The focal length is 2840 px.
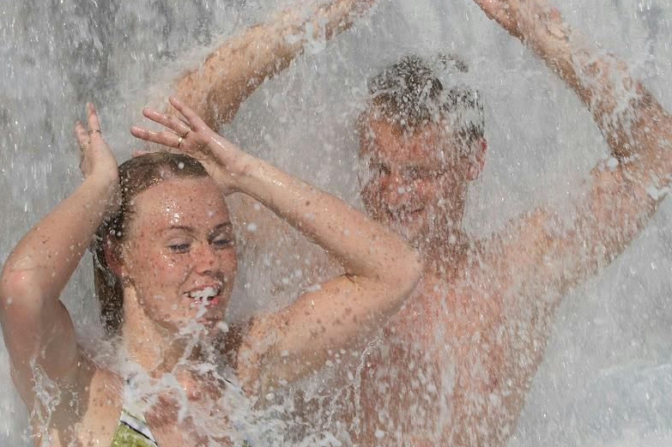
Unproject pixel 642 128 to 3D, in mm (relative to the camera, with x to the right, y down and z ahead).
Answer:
(681, -212, 6313)

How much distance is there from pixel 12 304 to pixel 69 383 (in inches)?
14.0

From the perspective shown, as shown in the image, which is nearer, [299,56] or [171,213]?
[171,213]

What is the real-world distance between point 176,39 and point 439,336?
7.38ft

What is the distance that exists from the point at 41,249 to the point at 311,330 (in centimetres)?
78

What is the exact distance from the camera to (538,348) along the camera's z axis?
21.4 ft

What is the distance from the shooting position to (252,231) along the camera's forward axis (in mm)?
6660

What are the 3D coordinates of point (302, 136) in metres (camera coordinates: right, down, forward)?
(-0.09, -0.24, 7.87)

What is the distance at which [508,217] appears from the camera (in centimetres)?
857

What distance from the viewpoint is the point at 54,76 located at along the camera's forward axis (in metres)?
8.26

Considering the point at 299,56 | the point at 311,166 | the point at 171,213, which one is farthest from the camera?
the point at 311,166

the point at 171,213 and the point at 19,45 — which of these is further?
the point at 19,45

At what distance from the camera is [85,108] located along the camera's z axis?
8262 mm

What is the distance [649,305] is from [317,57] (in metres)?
1.85

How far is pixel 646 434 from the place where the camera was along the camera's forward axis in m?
7.46

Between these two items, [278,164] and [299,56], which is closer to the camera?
[299,56]

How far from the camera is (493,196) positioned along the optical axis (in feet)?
28.7

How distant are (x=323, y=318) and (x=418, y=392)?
720mm

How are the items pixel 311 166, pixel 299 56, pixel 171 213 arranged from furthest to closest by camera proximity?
1. pixel 311 166
2. pixel 299 56
3. pixel 171 213

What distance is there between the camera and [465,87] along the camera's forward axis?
274 inches

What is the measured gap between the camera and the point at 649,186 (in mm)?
6294

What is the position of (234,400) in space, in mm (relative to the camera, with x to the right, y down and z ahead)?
(-206, 359, 5764)

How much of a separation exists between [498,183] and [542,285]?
236 centimetres
